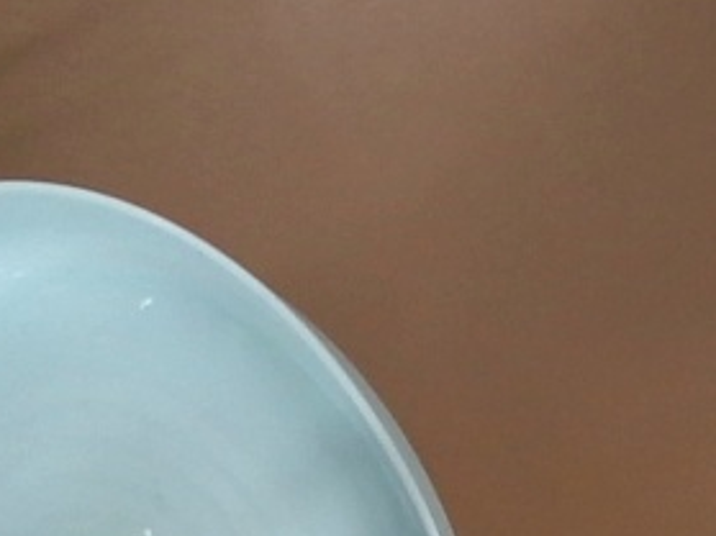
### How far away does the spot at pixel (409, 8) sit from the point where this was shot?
567 mm

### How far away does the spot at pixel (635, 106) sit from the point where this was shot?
584 mm

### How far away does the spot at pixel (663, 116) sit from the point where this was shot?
586 mm

